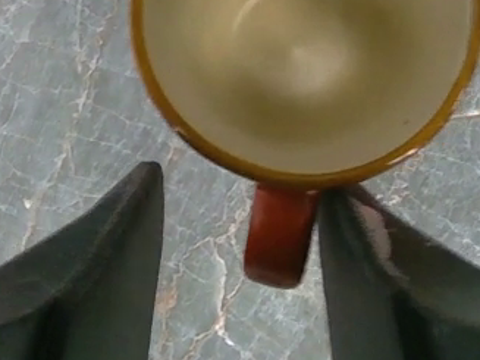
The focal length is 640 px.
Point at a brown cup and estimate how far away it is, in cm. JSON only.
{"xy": [307, 72], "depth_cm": 13.2}
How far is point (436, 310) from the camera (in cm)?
6.8
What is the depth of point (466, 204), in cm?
24.8
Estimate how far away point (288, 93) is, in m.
0.13
